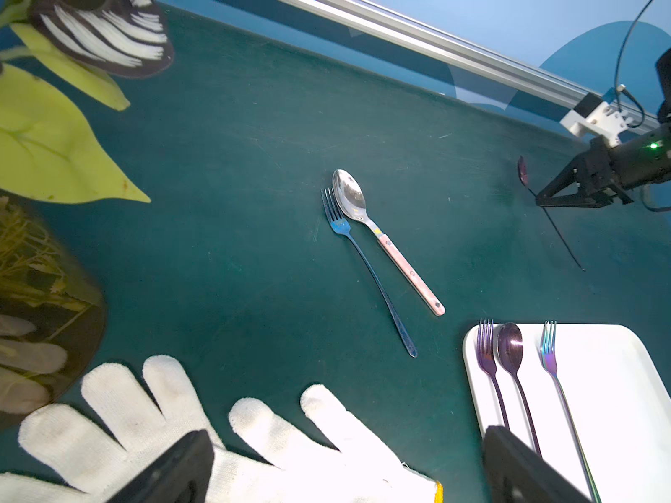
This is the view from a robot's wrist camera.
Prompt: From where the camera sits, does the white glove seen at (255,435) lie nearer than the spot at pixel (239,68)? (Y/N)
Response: Y

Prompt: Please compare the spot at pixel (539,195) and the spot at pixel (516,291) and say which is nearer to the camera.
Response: It's the spot at pixel (516,291).

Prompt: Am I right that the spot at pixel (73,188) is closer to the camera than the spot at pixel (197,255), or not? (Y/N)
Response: Y

